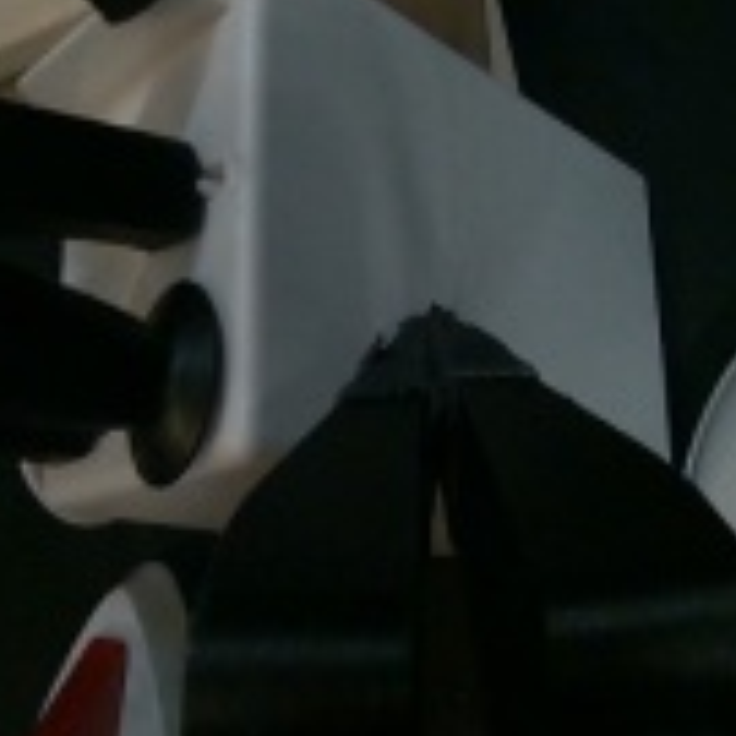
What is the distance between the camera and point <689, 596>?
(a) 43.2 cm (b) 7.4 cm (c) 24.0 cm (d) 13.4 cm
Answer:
b
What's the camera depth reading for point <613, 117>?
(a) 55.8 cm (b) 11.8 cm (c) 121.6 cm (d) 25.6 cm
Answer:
d
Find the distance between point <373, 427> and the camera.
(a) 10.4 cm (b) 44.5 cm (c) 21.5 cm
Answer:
a
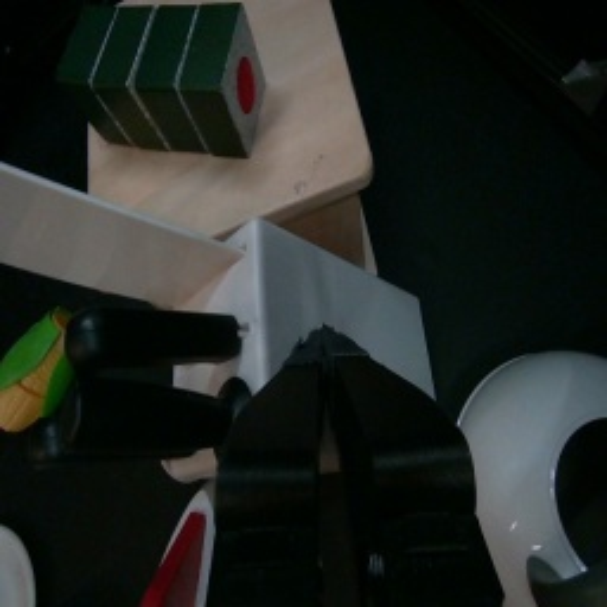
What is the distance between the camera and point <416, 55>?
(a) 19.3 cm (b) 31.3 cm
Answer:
b
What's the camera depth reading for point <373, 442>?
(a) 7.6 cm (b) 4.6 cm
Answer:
a
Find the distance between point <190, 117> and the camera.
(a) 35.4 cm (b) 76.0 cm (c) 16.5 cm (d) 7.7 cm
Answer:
c
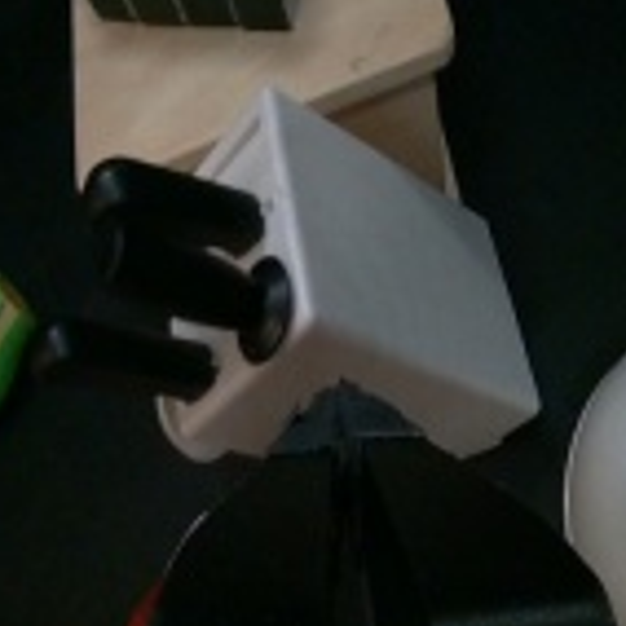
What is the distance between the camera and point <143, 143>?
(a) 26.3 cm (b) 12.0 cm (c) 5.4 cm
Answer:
a
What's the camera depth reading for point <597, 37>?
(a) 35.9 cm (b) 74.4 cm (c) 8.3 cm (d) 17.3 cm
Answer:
a
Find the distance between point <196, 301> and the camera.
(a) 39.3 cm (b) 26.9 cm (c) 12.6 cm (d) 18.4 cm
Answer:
d
